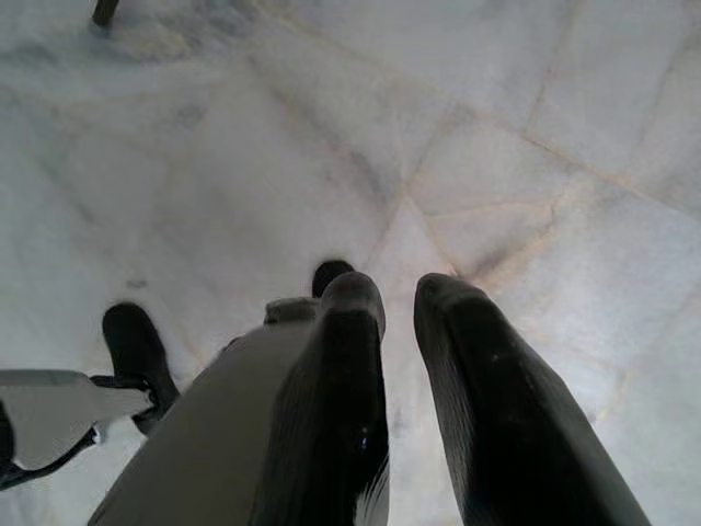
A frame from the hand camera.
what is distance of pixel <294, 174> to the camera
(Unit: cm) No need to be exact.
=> Roughly 63 cm.
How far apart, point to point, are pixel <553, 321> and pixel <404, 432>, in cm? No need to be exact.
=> Roughly 26 cm.
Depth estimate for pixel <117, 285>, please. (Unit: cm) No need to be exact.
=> Roughly 64 cm.
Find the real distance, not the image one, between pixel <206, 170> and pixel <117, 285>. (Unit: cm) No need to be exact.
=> Roughly 21 cm.
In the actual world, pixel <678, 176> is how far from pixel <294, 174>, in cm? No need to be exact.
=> Roughly 53 cm.
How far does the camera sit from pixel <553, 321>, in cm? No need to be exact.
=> Roughly 62 cm.
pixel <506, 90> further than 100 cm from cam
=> No.
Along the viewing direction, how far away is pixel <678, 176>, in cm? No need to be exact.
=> Roughly 61 cm.
